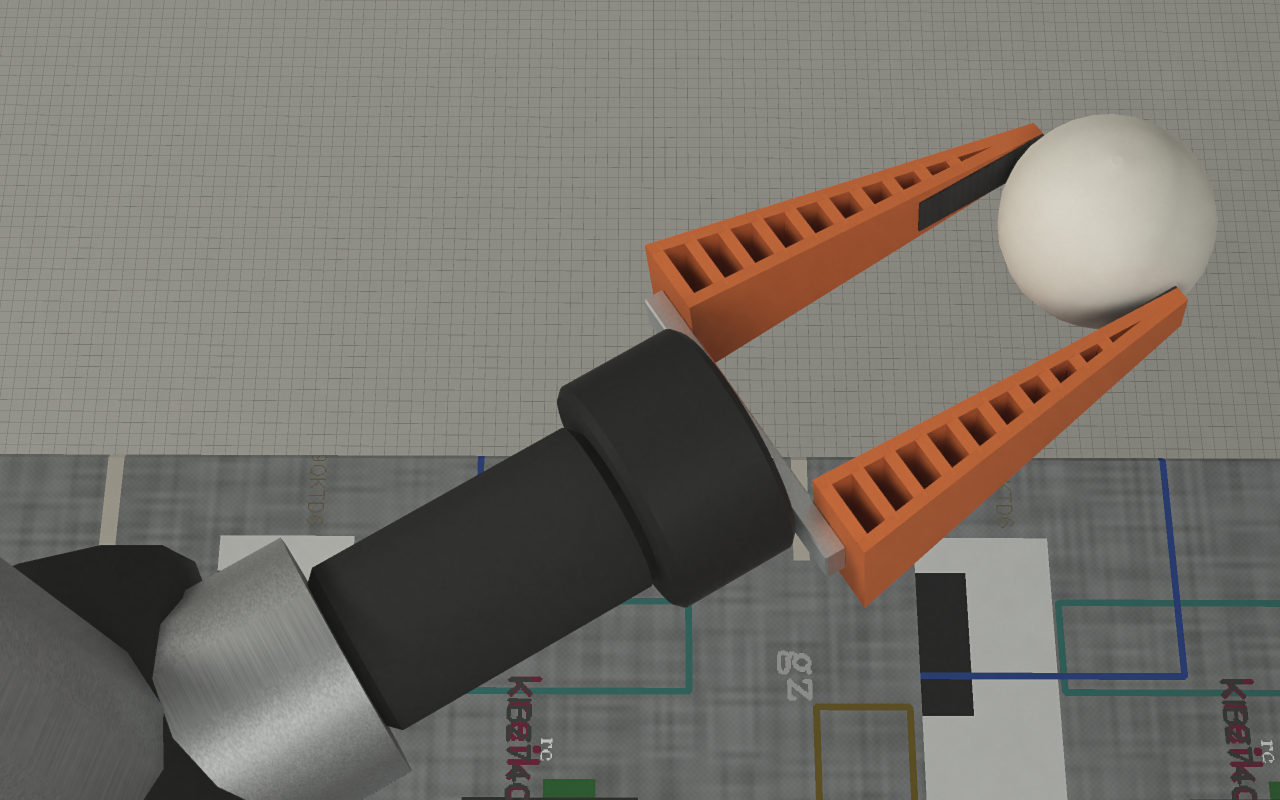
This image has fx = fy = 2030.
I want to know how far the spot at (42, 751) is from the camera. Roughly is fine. 41 centimeters
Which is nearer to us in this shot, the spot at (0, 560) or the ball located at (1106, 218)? The spot at (0, 560)
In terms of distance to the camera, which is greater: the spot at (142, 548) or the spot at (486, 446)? The spot at (486, 446)
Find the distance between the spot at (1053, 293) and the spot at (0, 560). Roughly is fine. 27 centimeters
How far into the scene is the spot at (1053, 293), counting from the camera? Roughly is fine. 53 centimeters
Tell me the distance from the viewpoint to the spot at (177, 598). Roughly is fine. 49 centimeters
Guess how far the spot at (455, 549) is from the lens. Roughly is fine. 49 centimeters
